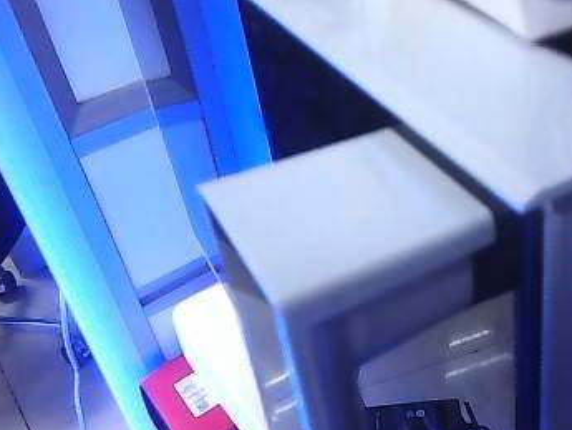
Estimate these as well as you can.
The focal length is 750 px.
Q1. The vertical handle strip at <340, 312> — depth (mm)? A rough figure will do. Format: JSON
A1. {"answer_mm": 108}

Q2. What's the camera's distance to the spot at pixel <70, 400> (mm)? A rough figure will do. Format: JSON
A2. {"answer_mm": 1446}

Q3. What's the camera's distance to the spot at pixel <75, 210> (mm)? A rough figure will do. Format: JSON
A3. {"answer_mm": 584}

Q4. How much farther into the scene does the spot at pixel <25, 361> lie than the spot at pixel <290, 316> (mm)? A rough figure will do. Format: JSON
A4. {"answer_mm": 1452}

Q5. Which is closest to the camera between the spot at pixel <368, 298> and the spot at pixel <128, 155>? Format: JSON
A5. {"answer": "spot at pixel <368, 298>"}

Q6. Along the viewing direction, how far away is the spot at pixel <168, 281> (mm)? A rough figure will do. Format: JSON
A6. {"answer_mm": 651}

Q7. Now find how far the vertical handle strip at <340, 312> is from the spot at pixel <128, 155>. Report lengths in mm. A rough figure will do. Format: JSON
A7. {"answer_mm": 506}

